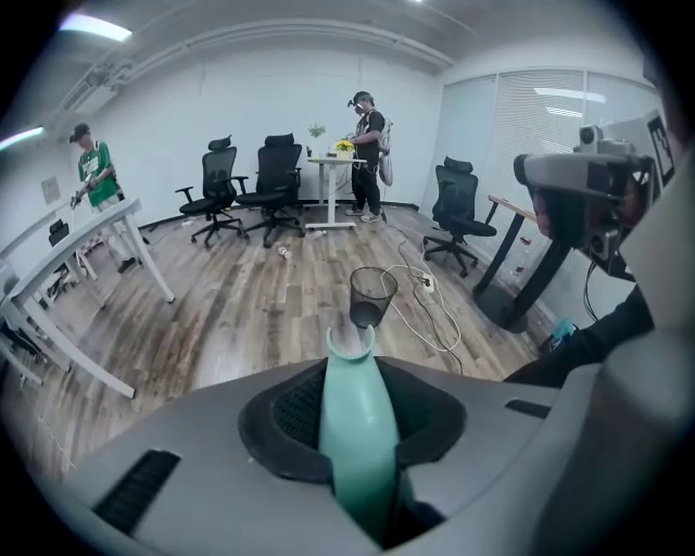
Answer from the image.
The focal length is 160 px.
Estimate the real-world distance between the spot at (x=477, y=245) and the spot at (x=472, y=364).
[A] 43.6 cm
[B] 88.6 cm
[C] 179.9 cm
C
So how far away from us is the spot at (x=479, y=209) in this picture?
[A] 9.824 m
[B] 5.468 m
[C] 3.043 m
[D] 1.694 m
D
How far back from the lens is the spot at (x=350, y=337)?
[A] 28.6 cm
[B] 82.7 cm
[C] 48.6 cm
B
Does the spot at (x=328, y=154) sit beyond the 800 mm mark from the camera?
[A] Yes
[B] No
A
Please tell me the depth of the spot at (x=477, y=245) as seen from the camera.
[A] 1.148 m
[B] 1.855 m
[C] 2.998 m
B
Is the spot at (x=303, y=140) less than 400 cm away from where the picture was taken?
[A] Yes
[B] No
A
